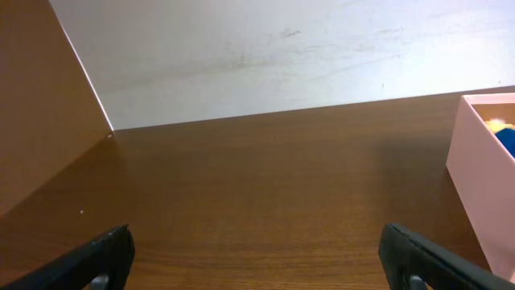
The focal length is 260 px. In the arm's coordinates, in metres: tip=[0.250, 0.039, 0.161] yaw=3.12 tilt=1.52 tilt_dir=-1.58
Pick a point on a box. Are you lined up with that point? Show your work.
Box: pixel (479, 159)
Going straight down, the gripper lands: below the picture
Error right in the picture ≈ 0.208 m
Error up in the picture ≈ 0.153 m
Picture right, in the arm's axes = (cos(yaw), sin(yaw)) = (cos(3.12), sin(3.12)) = (-1.000, 0.022)
Picture up, in the arm's axes = (-sin(yaw), cos(yaw)) = (-0.022, -1.000)
Move = error right × picture right + error up × picture up = 0.208 × (-1.000, 0.022) + 0.153 × (-0.022, -1.000) = (-0.211, -0.148) m
Target = tip + move = (0.250, 0.039) + (-0.211, -0.148) = (0.039, -0.109) m
Distance to move = √((-0.211)² + (-0.148)²) = 0.258 m
Lined up (within 0.02 m)? 0.258 ≥ 0.02, so no
